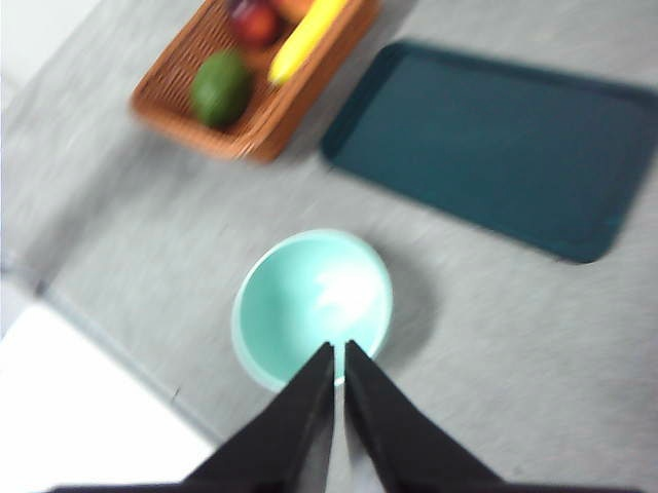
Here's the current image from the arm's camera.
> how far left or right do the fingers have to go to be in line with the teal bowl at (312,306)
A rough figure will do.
left by 2 centimetres
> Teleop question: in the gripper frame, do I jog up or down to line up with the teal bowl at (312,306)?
down
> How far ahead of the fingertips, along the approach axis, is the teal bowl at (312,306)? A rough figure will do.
24 centimetres
